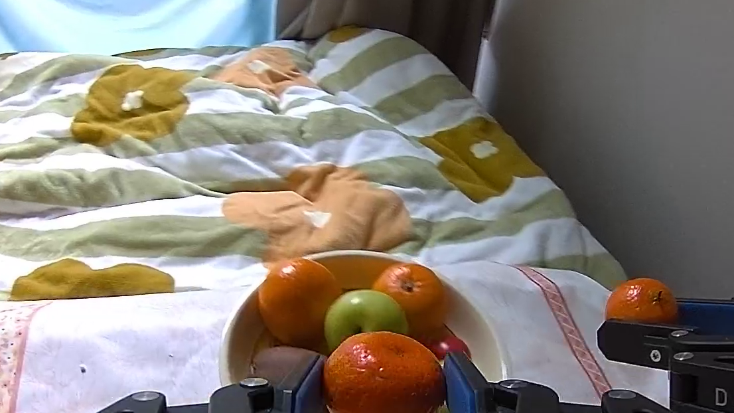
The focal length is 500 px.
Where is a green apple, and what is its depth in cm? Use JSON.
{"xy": [361, 311], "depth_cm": 30.9}
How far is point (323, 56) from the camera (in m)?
1.162
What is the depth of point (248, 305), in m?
0.345
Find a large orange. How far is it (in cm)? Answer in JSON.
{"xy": [383, 383], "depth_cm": 12.6}
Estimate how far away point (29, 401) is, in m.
0.281
